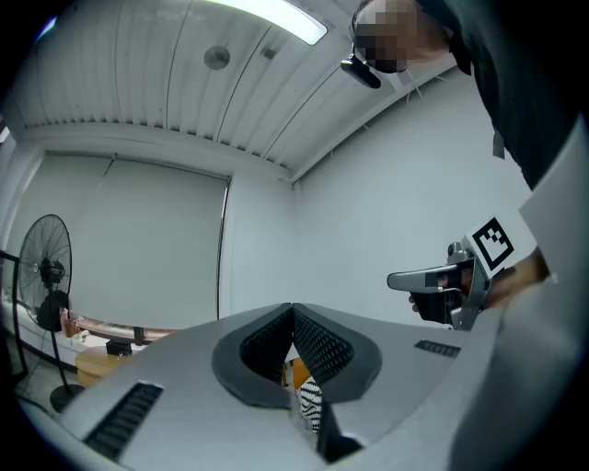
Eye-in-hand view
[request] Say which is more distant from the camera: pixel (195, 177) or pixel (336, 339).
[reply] Pixel (195, 177)
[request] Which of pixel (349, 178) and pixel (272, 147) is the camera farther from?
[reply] Pixel (272, 147)
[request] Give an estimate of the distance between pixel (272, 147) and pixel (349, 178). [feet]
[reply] 3.8 ft
